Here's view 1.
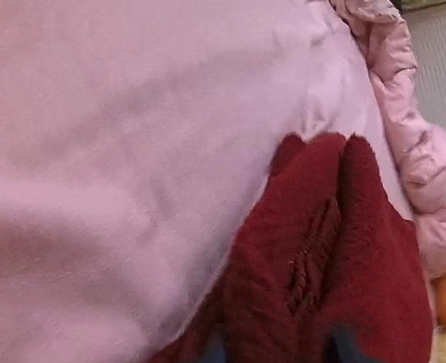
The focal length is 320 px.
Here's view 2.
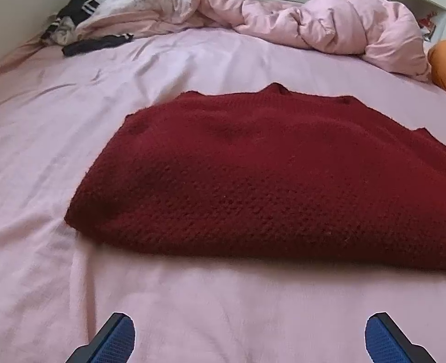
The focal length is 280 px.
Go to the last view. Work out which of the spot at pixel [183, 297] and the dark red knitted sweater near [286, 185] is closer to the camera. spot at pixel [183, 297]
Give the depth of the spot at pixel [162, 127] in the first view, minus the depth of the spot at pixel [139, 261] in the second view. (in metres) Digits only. -0.061
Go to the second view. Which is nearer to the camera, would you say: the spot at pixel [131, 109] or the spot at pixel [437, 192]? spot at pixel [437, 192]
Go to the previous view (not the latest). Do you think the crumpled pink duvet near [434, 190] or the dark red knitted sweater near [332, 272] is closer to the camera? dark red knitted sweater
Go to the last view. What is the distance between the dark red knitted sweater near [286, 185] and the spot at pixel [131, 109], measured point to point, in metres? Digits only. 0.273
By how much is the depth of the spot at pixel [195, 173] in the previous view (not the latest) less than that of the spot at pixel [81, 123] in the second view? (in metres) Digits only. 0.221
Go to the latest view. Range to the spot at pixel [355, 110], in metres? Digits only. 0.404
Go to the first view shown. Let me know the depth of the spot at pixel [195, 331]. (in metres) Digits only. 0.107
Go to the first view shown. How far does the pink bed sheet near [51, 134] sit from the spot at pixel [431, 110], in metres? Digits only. 1.662
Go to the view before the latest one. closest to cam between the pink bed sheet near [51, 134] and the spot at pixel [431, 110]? pink bed sheet near [51, 134]
